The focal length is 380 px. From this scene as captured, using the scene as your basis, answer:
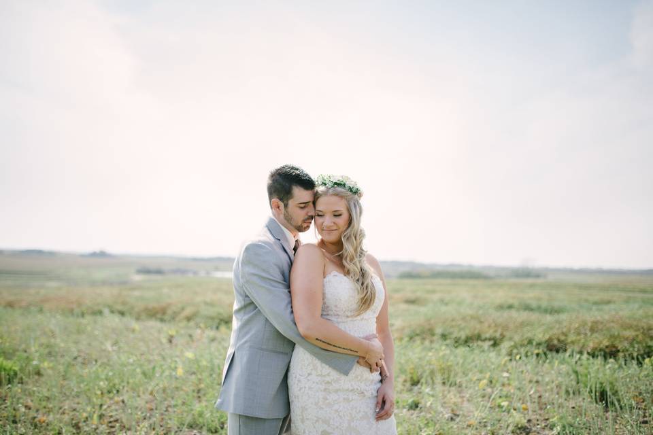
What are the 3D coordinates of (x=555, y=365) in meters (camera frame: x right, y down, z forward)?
(3.38, 2.18, 5.56)

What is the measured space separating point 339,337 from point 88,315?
1316 centimetres

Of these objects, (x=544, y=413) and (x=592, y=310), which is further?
(x=592, y=310)

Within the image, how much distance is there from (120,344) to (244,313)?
274 inches

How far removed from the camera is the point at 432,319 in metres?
10.3

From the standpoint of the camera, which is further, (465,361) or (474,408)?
(465,361)

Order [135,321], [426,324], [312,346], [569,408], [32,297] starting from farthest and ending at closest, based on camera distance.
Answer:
[32,297]
[135,321]
[426,324]
[569,408]
[312,346]

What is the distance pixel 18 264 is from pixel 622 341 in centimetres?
9058

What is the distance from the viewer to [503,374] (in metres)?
5.32

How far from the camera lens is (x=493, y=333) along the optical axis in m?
8.52

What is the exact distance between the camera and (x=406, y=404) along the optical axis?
15.9 feet

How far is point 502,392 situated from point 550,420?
2.80 ft

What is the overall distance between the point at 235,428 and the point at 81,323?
1046cm

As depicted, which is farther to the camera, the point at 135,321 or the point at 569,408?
the point at 135,321

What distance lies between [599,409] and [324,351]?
356 centimetres

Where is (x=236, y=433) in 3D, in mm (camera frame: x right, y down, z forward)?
(-624, 1495, 2605)

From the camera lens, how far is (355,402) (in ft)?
8.86

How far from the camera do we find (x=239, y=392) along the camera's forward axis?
255cm

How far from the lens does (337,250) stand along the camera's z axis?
120 inches

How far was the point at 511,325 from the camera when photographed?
9.06 meters

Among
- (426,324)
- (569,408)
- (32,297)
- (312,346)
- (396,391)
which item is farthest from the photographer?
(32,297)

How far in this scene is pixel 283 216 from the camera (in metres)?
2.95

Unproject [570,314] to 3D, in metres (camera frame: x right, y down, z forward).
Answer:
(7.30, 2.90, 11.27)
